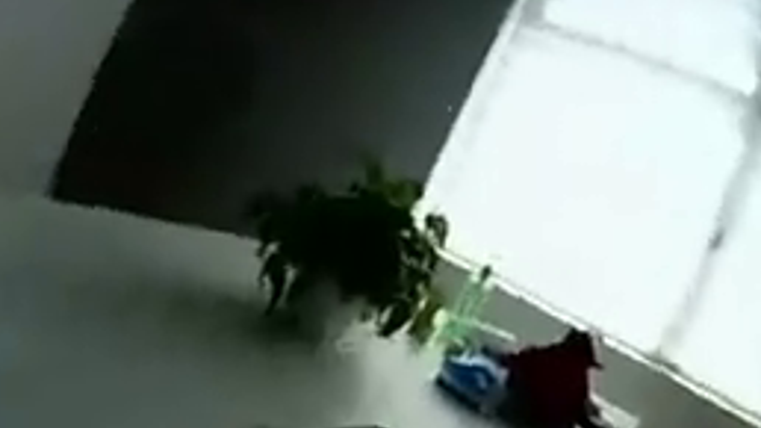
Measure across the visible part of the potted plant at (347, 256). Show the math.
Physical size: about 25.6 cm
Edge pixels: (346, 326), (350, 185)
Size in pixels = sqrt((350 - 346)^2 + (326 - 185)^2) = 141 px
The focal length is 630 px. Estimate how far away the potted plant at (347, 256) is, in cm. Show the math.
Depth = focal length * physical size / size in pixels = 630 * 25.6 / 141 = 114.4 cm
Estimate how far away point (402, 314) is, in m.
1.09
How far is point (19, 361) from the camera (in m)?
0.59
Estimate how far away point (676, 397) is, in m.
2.15
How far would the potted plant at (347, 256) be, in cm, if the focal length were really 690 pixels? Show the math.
Depth = focal length * physical size / size in pixels = 690 * 25.6 / 141 = 125.3 cm
